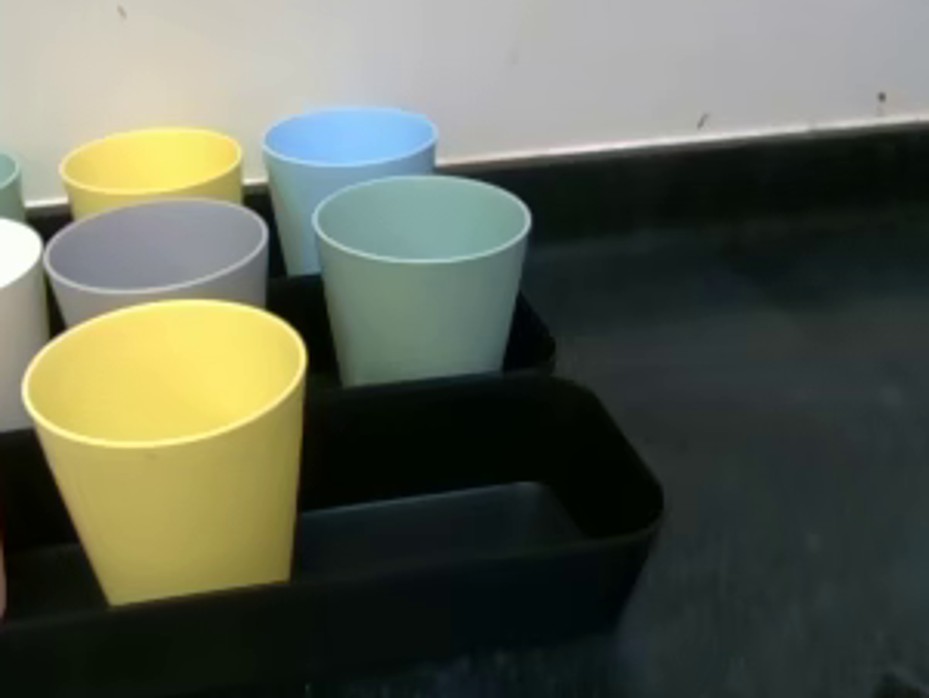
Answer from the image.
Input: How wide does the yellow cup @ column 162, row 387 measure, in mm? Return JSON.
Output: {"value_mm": 62}
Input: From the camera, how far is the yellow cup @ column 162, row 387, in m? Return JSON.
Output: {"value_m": 0.290}
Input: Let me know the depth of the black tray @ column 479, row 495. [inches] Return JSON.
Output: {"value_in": 13.6}
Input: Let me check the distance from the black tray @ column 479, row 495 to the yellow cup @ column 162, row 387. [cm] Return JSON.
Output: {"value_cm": 12.0}
